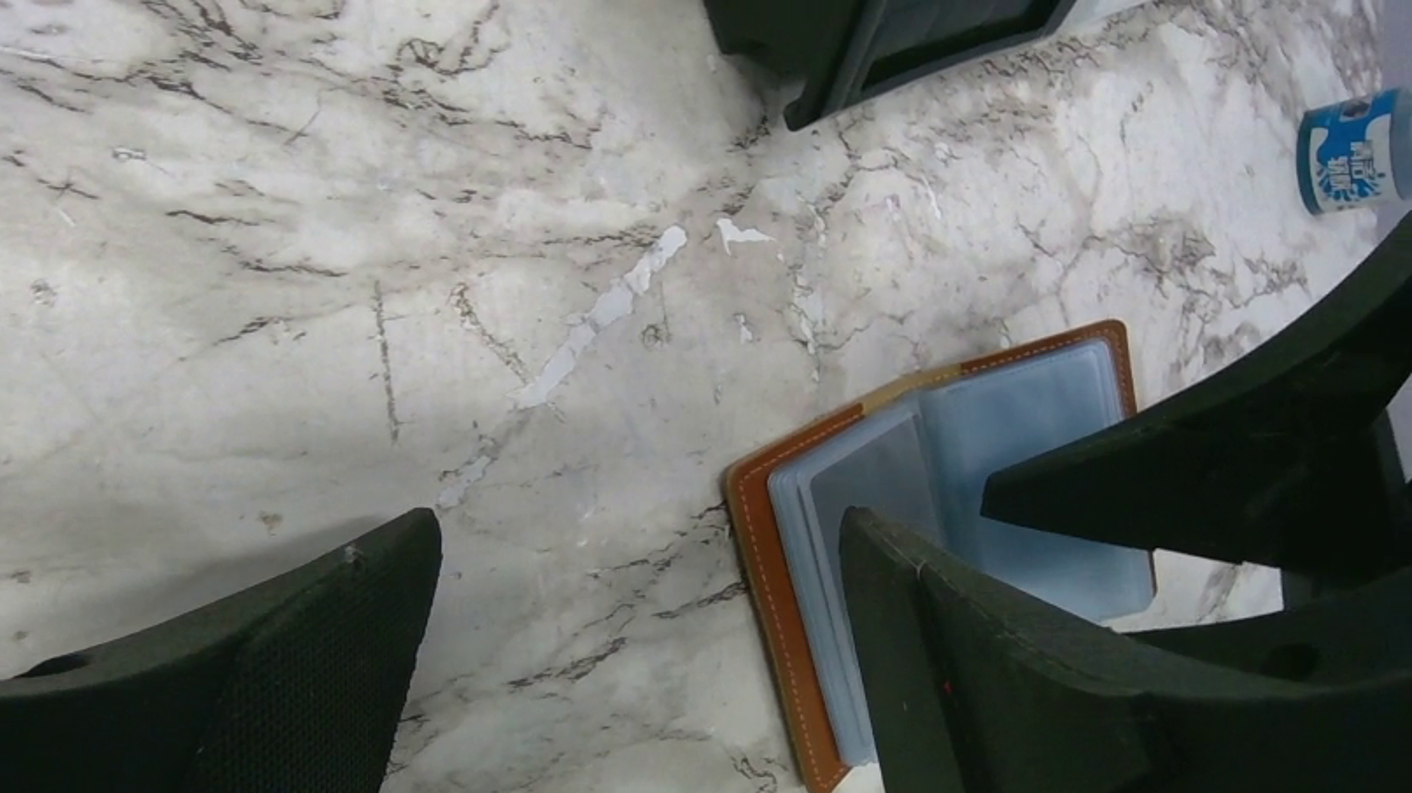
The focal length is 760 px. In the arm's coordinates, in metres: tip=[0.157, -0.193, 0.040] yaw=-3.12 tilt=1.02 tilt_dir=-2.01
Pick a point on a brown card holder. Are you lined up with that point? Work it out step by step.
Brown card holder: pixel (754, 524)
Going straight down, the gripper lands at: (559, 508)
Error right in the picture ≈ 0.054 m
Error up in the picture ≈ -0.007 m
Picture right, in the arm's axes = (cos(yaw), sin(yaw)) = (cos(-3.12), sin(-3.12)) = (-1.000, -0.022)
Picture up, in the arm's axes = (-sin(yaw), cos(yaw)) = (0.022, -1.000)
Move = error right × picture right + error up × picture up = 0.054 × (-1.000, -0.022) + (-0.007) × (0.022, -1.000) = (-0.054, 0.006) m
Target = tip + move = (0.157, -0.193) + (-0.054, 0.006) = (0.103, -0.187) m
Length of the move = √((-0.054)² + 0.006²) = 0.054 m
Lined up (within 0.02 m)? 0.054 ≥ 0.02, so no
